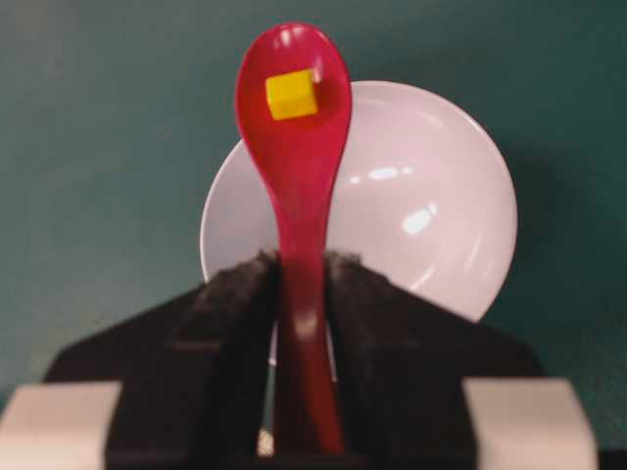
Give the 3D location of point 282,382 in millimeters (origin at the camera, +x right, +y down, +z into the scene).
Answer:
(-7, 34, 155)

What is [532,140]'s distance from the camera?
36.4 cm

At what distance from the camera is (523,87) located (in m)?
0.377

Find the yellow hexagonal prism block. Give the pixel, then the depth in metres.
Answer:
[291, 95], 0.174 metres

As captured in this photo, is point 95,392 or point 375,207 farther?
point 375,207

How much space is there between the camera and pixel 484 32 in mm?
397

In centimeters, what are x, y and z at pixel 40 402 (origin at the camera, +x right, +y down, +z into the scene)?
(-3.2, 1.9, 7.5)

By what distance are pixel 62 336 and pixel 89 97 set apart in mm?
181

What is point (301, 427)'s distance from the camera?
0.495ft

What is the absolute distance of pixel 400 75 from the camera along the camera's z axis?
1.325 feet

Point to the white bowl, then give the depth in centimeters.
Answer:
(431,196), 34.9 centimeters

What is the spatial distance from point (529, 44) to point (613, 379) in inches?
7.99

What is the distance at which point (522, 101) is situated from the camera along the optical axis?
0.374 m

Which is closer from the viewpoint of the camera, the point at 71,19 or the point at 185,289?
the point at 185,289

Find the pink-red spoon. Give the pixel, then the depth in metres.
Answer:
(295, 147), 0.176 metres

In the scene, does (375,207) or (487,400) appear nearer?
(487,400)

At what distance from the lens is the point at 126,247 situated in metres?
0.414

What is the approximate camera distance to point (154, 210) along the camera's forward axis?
1.375ft

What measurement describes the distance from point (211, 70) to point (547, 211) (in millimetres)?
247
